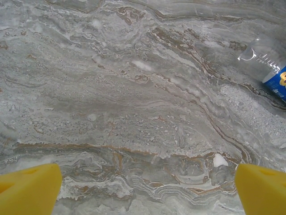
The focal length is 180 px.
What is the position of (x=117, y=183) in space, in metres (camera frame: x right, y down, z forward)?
(-0.032, 0.087, 0.199)

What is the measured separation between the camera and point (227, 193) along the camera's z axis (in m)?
0.22

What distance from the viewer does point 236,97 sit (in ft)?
0.95

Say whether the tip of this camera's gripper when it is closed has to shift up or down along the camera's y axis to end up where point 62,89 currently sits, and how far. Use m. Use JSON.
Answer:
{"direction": "up", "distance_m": 0.060}

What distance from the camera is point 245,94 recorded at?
11.72 inches

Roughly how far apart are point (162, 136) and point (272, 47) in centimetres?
31.9

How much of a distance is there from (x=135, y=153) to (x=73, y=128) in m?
0.08

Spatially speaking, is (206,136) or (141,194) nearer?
(141,194)

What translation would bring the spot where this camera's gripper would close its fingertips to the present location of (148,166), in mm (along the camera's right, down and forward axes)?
(2, 37, 121)

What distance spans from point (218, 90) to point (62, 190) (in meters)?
0.26

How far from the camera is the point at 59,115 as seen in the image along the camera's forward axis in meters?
0.22

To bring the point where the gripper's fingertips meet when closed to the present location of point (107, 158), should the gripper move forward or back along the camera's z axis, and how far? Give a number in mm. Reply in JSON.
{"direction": "forward", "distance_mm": 116}

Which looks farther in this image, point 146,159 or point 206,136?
point 206,136

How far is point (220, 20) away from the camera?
0.38 m

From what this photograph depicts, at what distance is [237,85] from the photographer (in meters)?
0.30

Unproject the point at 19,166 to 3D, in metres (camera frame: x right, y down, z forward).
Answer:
(-0.136, 0.063, 0.187)

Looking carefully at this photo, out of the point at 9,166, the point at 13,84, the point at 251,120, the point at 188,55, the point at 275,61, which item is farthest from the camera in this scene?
the point at 275,61

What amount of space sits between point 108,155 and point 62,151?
5.3cm

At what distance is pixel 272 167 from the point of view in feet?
0.81

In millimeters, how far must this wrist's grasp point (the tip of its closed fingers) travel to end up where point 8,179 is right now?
62

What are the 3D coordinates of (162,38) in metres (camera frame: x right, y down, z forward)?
(0.030, -0.124, 0.314)

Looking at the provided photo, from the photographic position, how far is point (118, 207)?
0.621ft

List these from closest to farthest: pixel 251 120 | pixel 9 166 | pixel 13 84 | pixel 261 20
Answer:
pixel 9 166, pixel 13 84, pixel 251 120, pixel 261 20

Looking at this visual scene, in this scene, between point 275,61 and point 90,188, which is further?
point 275,61

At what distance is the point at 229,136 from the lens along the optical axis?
25.5 centimetres

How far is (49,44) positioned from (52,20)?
2.06 inches

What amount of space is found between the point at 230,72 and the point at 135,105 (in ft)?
0.62
